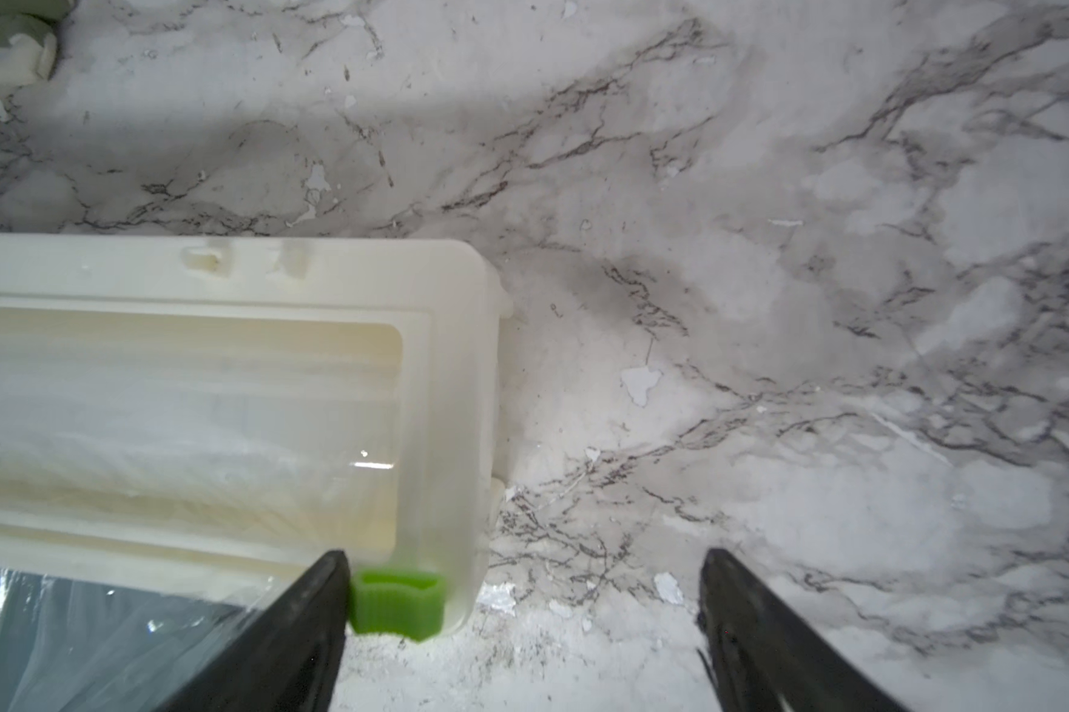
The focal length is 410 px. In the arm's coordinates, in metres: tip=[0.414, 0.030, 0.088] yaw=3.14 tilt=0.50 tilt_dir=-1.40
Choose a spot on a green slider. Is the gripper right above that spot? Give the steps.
Green slider: pixel (398, 599)
Where the gripper would land: (535, 479)
Error right in the image: about -0.027 m
Error up in the image: about -0.004 m
Image right, in the arm's axes = (cos(yaw), sin(yaw)) = (cos(3.14), sin(3.14)) = (-1.000, 0.002)
Image up, in the arm's axes = (-sin(yaw), cos(yaw)) = (-0.002, -1.000)
Move = error right * image right + error up * image up = -0.027 * (-1.000, 0.002) + (-0.004) * (-0.002, -1.000) = (0.027, 0.004) m
Target = tip + move = (0.414, 0.030) + (0.027, 0.004) = (0.441, 0.034) m
Distance to move = sqrt(0.027^2 + 0.004^2) = 0.027 m
Lined up (within 0.02 m)? 0.027 >= 0.02, so no
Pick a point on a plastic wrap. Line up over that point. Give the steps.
Plastic wrap: pixel (37, 642)
Where the gripper would land: (535, 479)
Error right in the image: about -0.252 m
Error up in the image: about -0.086 m
Image right, in the arm's axes = (cos(yaw), sin(yaw)) = (cos(3.14), sin(3.14)) = (-1.000, 0.002)
Image up, in the arm's axes = (-sin(yaw), cos(yaw)) = (-0.002, -1.000)
Move = error right * image right + error up * image up = -0.252 * (-1.000, 0.002) + (-0.086) * (-0.002, -1.000) = (0.252, 0.085) m
Target = tip + move = (0.414, 0.030) + (0.252, 0.085) = (0.666, 0.115) m
Distance to move = sqrt(0.252^2 + 0.085^2) = 0.266 m
Already lined up (within 0.02 m)? 0.266 >= 0.02, so no
